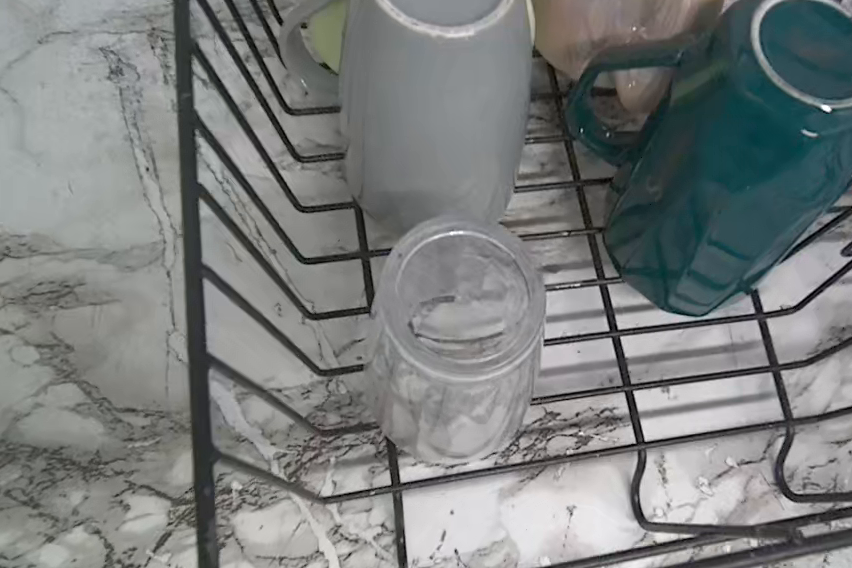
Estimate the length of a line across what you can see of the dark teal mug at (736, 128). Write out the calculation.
Actual size ≈ 8.6 cm
Edge pixels: (701, 35), (784, 256)
Size in pixels = √((784 - 701)² + (256 - 35)²) = 236 px
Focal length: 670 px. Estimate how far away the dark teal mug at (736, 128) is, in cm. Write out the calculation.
Depth = focal length × actual size / size in pixels = 670 × 8.6 / 236 = 24.4 cm
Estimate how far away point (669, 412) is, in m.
0.32
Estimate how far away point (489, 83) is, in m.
0.23
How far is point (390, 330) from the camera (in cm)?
21.4
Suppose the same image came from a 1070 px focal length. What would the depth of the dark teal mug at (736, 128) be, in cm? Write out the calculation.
Depth = focal length × actual size / size in pixels = 1070 × 8.6 / 236 = 39.0 cm
